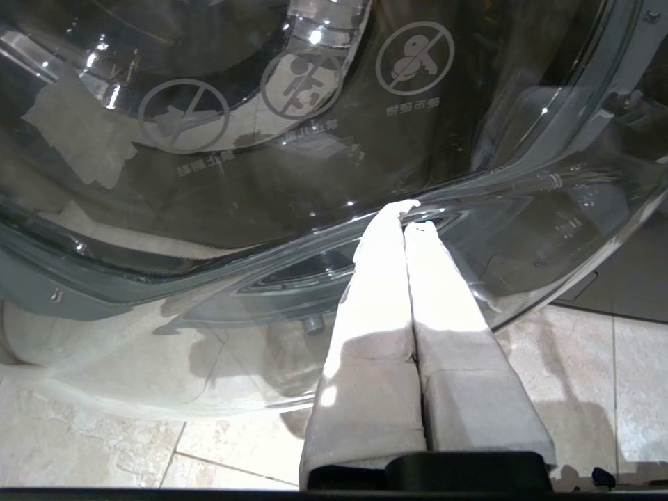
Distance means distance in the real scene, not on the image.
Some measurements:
Quick check: how far is point (x=25, y=461) from point (x=257, y=462)?
Answer: ~39.3 centimetres.
How far is point (x=8, y=476) located from point (x=83, y=478)?
Answer: ~13.3 centimetres.
How far is point (x=600, y=308) from me, looking through this camera?
Answer: ~73.2 centimetres.
